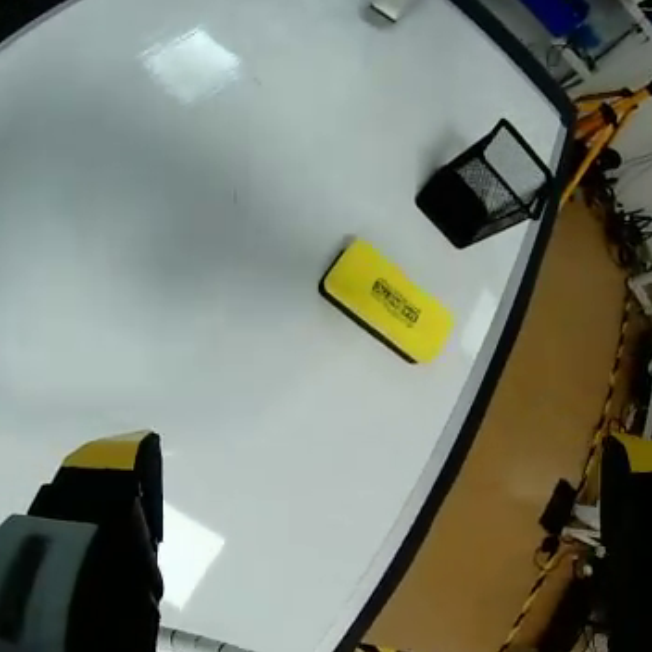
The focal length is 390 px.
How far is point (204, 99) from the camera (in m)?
0.292
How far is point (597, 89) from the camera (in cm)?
191.4
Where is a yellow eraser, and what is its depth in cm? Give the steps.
Location: (362, 282)
Edge pixels: (335, 260), (442, 349)
Span in pixels = √((442 − 335)² + (349 − 260)²) = 139 px
Real span ≈ 11.3 cm
Distance from the camera = focal length × real span ÷ span in pixels = 390 × 11.3 ÷ 139 = 31.7 cm
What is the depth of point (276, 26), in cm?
35.3
